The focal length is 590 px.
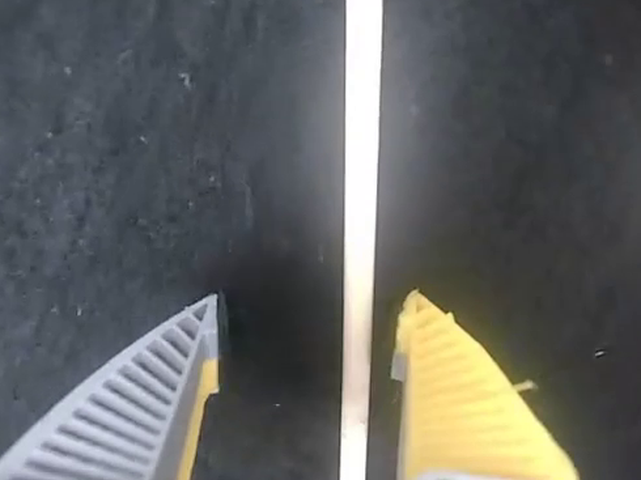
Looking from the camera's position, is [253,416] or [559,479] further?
[253,416]

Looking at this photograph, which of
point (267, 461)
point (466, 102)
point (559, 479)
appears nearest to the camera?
point (559, 479)

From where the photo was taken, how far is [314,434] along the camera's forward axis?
0.130 metres

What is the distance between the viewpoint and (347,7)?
10.0cm

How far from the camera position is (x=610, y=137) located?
11.3 centimetres

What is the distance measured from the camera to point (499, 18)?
104mm

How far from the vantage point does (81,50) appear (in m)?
0.099

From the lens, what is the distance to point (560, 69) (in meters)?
0.108

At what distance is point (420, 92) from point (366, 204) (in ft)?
0.073

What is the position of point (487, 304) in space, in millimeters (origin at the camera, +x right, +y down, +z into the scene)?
(33, 13, 122)

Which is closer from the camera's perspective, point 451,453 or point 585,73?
point 451,453

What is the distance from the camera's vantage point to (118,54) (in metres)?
0.100

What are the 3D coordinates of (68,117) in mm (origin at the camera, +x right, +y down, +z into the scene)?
(-44, -22, 102)

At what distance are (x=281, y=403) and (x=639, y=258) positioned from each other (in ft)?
0.254

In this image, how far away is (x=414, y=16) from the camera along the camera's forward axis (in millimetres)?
102

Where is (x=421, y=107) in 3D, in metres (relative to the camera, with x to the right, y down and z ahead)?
(0.018, -0.024, 0.107)

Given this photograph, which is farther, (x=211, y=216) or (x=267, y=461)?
(x=267, y=461)

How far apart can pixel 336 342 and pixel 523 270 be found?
40mm

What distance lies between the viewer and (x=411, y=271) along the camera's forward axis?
4.65 inches

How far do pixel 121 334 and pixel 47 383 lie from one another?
0.063 feet

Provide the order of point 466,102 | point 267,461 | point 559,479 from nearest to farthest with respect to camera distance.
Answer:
point 559,479 → point 466,102 → point 267,461

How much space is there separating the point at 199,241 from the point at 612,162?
79mm
